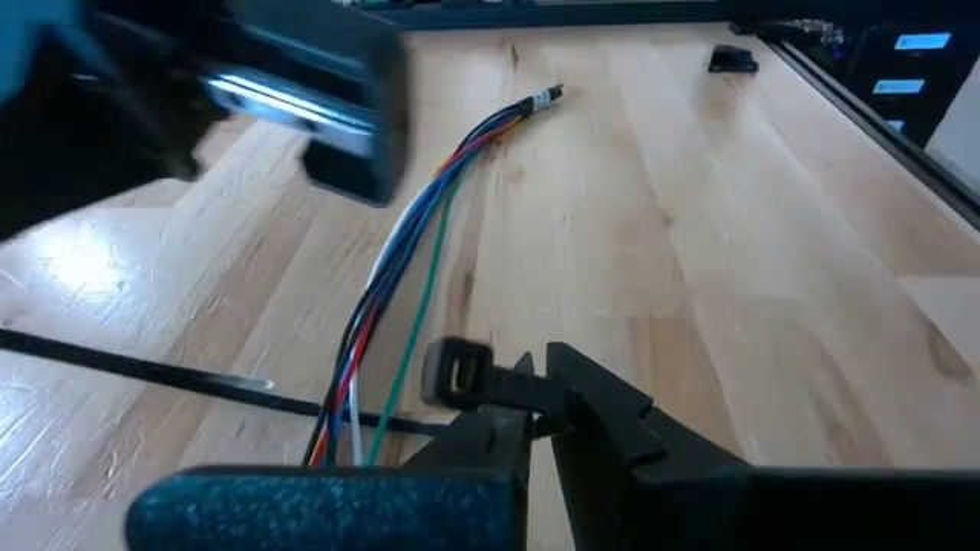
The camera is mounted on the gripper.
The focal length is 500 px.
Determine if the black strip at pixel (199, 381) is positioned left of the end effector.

yep

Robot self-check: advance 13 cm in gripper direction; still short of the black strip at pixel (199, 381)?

nope

